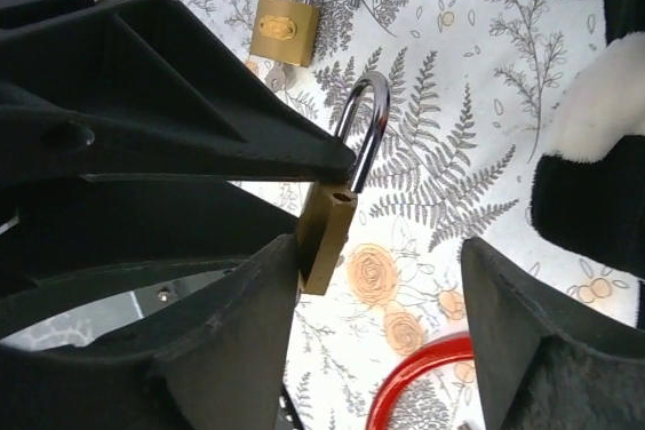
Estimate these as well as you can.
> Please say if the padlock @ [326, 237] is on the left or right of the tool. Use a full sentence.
To grasp the padlock @ [326, 237], the jaws have to slide left.
